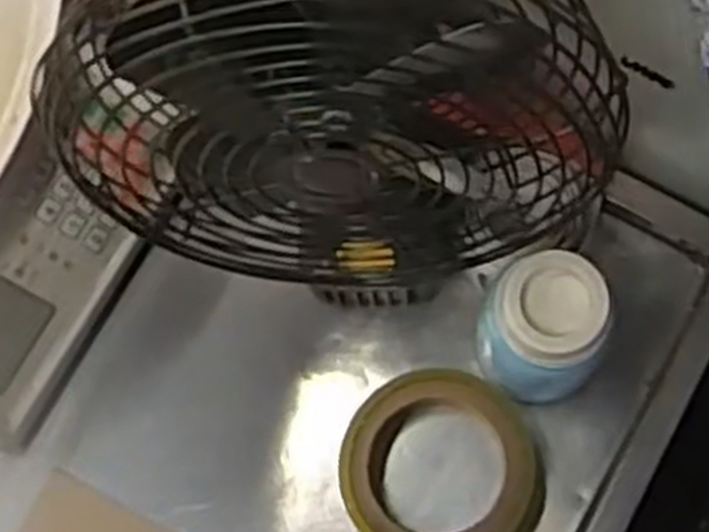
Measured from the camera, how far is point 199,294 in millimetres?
656

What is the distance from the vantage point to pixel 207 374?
0.655 metres

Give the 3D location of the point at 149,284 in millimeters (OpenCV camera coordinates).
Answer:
(-124, 11, 660)

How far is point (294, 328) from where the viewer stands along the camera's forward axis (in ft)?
2.188

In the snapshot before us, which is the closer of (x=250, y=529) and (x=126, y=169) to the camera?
(x=126, y=169)

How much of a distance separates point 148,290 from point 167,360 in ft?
0.144

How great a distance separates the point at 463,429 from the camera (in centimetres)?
64.4

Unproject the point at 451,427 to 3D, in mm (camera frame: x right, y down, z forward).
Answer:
(59, 97, 645)

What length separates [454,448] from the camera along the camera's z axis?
64.2 centimetres

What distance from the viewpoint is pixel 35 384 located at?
64.2cm

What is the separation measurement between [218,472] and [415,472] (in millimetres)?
118

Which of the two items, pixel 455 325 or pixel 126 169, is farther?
pixel 455 325

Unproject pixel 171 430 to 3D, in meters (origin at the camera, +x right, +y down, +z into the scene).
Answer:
(-0.109, 0.098, 0.655)

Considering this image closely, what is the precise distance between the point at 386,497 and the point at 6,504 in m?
0.229

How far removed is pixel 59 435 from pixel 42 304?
0.088 metres

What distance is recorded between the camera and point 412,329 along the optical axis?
651 millimetres

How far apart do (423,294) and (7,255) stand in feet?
0.784

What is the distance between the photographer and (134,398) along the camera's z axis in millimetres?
660

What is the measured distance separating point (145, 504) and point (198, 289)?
0.130 m

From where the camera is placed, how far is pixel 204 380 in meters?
0.655
